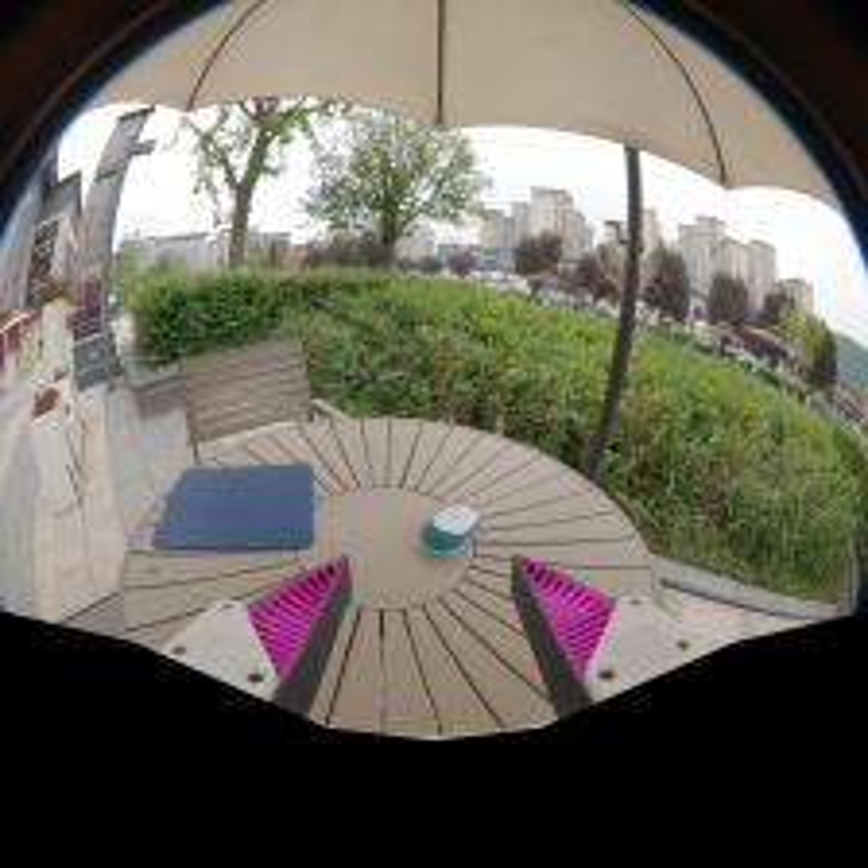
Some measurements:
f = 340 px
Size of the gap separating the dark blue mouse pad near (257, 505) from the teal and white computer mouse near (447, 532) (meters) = 0.146 m
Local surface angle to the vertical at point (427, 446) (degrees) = 90 deg
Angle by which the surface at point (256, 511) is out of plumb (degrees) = 89 deg
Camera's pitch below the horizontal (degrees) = 26 deg
